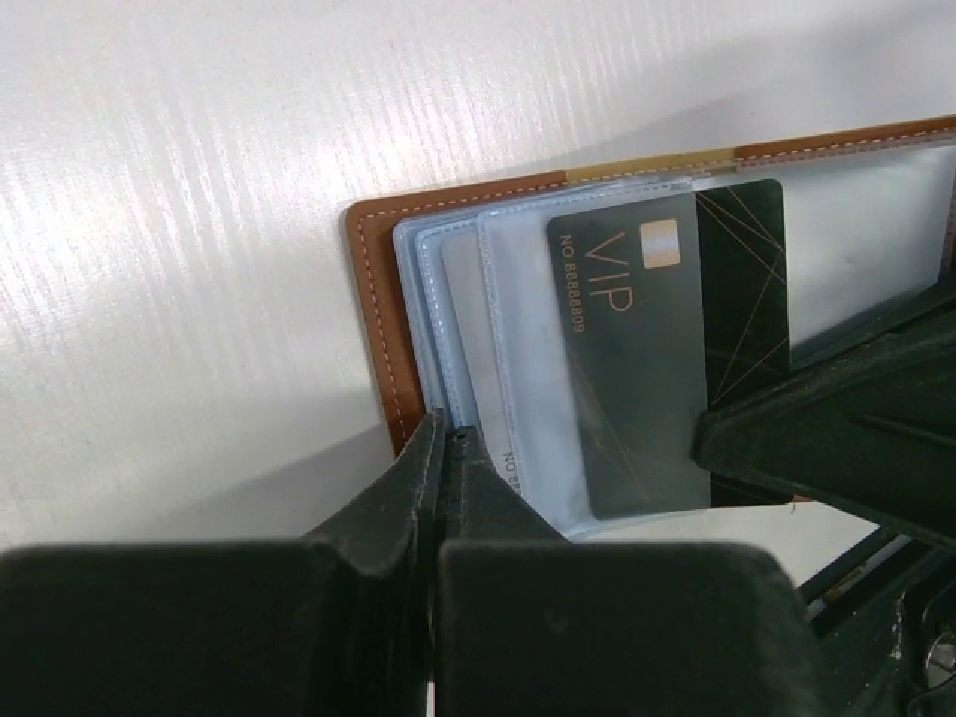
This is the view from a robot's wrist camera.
Q: How should the gripper move sideways to get away from the wallet: to the left or to the right?
A: Left.
Q: Which direction in the image should the black card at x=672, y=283 move to be in line with the gripper? Say right or left.
A: Left.
Q: Gripper fixed: must the leather cover at x=374, y=217 move left to align with it? Return a boolean.
A: False
Q: Would the gripper fingertips undershoot the black card given a forward move of 0.01 meters? Return a boolean.
A: True
